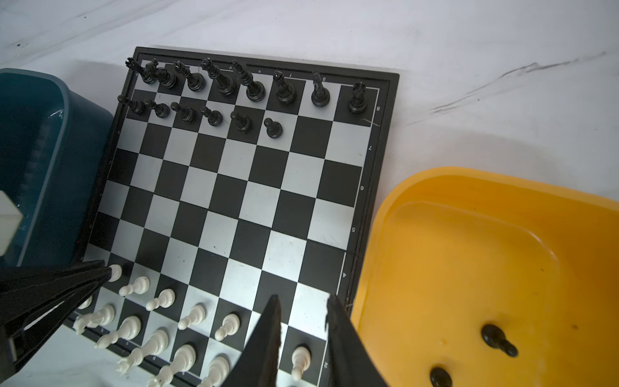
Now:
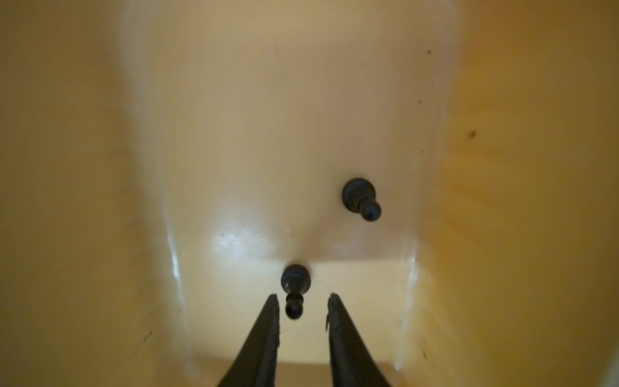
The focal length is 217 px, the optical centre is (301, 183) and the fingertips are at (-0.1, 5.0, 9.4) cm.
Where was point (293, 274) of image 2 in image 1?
[439, 373]
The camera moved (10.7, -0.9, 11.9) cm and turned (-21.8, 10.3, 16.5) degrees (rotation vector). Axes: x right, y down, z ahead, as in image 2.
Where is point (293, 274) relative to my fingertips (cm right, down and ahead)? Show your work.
Match in image 1: (439, 373)
Lens distortion: small
Without the rotation = (439, 373) rotated by (21.8, -10.3, -16.5) degrees = (397, 223)
Disparity in x = 397 - 293 = 104 px
Pixels from centre = 397 - 301 = 96 px
Depth = (focal length × move right - pixels from centre × move ahead) / disparity = (217 × 10.7 - 96 × 11.9) / 104 = (2321.9 - 1142.4) / 104 = 1179.5 / 104 = 11.3 cm
Right of the camera ≈ -0.4 cm
Down from the camera ≈ 4.5 cm
Offset = (right, down, depth) - fingertips = (-0.4, 4.5, 11.3) - (-0.1, 5.0, 9.4) = (-0.3, -0.5, 1.9) cm
Would the fingertips close on that exact spot? no
